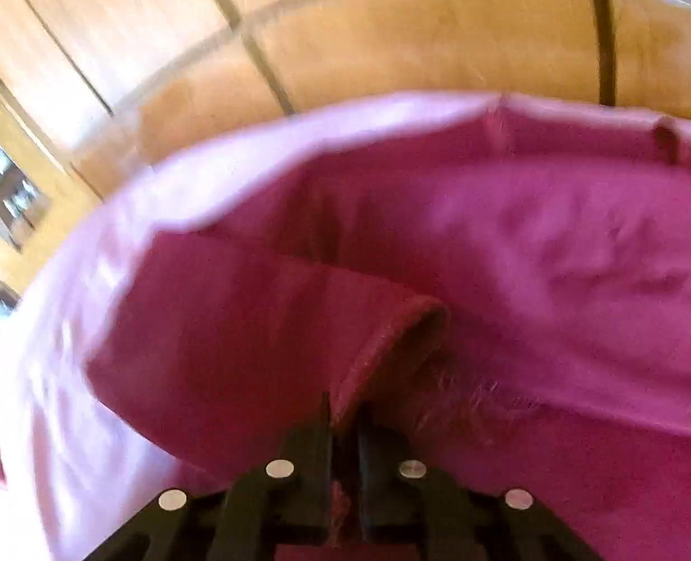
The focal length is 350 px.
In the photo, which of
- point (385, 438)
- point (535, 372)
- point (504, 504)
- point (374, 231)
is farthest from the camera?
point (374, 231)

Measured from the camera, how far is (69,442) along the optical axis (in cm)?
17.6

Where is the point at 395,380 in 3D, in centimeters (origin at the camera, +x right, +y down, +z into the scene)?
(1.9, 3.7, 12.4)

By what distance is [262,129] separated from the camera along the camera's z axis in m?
0.378

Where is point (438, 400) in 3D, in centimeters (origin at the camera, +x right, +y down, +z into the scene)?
(3.6, 4.5, 12.1)

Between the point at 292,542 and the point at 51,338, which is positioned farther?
the point at 51,338

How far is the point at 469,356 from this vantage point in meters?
0.127

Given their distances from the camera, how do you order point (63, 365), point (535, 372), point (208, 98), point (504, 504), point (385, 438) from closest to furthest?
point (504, 504) → point (385, 438) → point (535, 372) → point (63, 365) → point (208, 98)

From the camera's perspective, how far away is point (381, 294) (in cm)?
12.8

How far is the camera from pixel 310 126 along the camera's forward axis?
32.8 centimetres

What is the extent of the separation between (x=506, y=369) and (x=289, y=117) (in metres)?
0.429

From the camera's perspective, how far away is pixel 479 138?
205 millimetres

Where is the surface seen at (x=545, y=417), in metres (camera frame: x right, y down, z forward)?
(0.074, 0.048, 0.103)

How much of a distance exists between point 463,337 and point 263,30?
1.331 feet

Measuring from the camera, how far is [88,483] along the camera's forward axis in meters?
0.146

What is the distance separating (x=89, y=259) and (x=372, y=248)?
0.418 m

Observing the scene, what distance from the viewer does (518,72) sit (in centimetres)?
26.7

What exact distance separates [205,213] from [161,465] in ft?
0.722

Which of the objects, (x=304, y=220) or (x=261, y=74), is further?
(x=261, y=74)

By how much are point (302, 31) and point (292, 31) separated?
0.013 metres

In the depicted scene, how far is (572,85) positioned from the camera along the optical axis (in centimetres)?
24.6

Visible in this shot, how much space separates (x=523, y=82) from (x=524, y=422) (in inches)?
12.90

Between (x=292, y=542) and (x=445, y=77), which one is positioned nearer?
(x=292, y=542)
